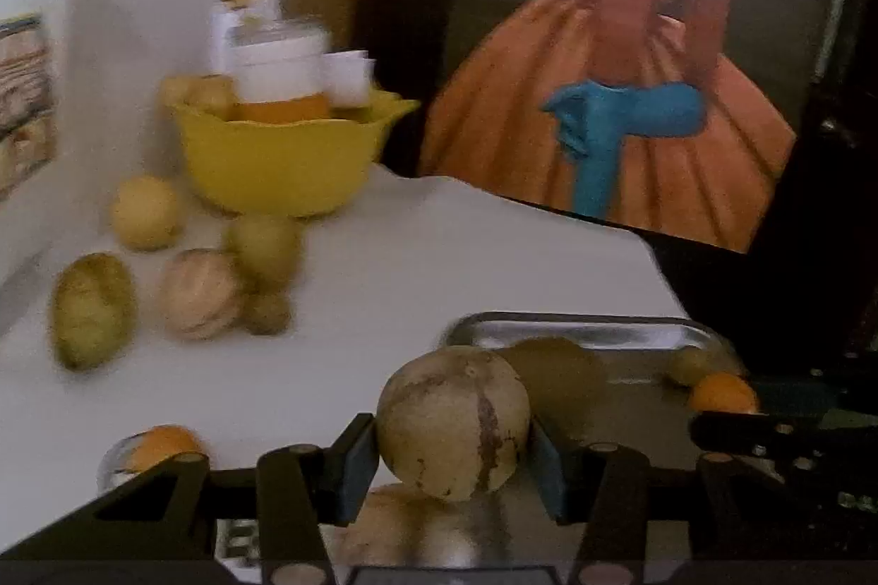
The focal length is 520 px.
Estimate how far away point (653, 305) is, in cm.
42.7
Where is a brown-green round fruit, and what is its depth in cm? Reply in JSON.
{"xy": [453, 413], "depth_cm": 13.2}
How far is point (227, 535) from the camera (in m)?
0.185
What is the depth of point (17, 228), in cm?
23.0
